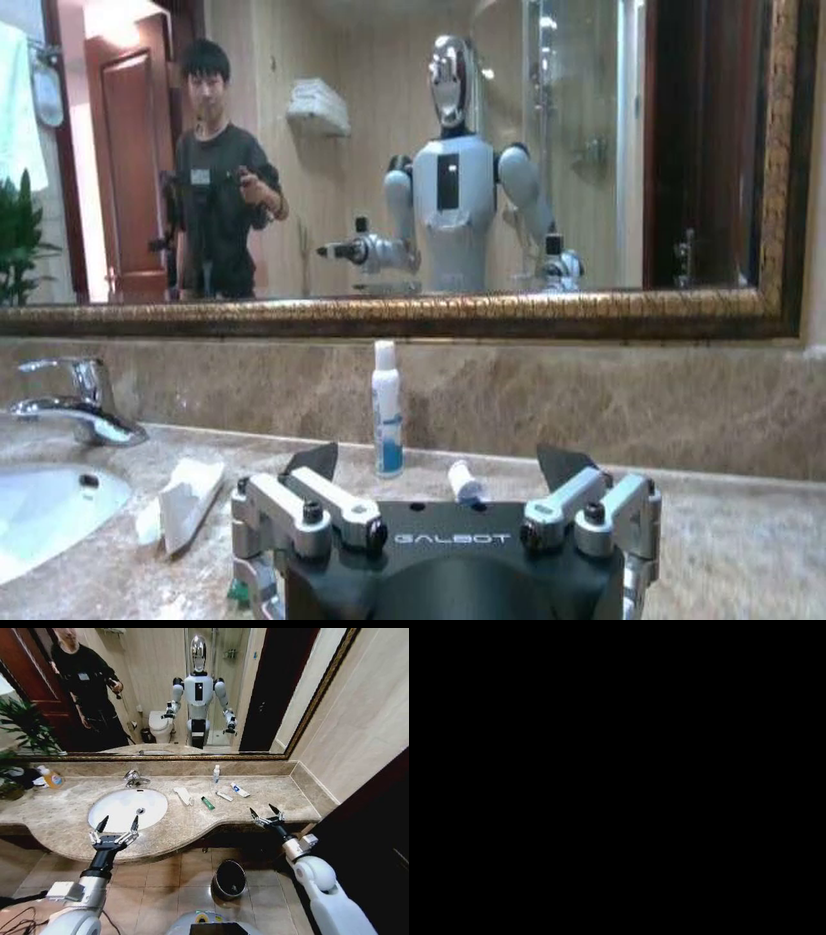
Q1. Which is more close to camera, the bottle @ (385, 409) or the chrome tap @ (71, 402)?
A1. That's the bottle.

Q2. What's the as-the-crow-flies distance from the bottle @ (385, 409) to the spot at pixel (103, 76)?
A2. About 267.8 centimetres.

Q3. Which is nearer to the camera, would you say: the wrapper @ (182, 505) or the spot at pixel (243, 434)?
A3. Should be the wrapper @ (182, 505).

